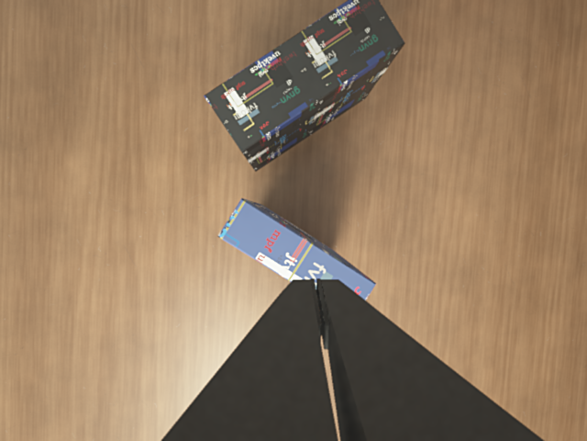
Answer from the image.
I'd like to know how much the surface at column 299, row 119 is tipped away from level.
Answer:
90°
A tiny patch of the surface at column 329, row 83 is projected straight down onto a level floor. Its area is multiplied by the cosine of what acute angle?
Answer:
0°
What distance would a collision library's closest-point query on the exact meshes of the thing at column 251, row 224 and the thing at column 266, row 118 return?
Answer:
0.03 meters
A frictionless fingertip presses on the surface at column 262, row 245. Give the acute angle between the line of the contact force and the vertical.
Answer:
0°
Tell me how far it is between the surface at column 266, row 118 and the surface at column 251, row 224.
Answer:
0.08 meters
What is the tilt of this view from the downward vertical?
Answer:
3°
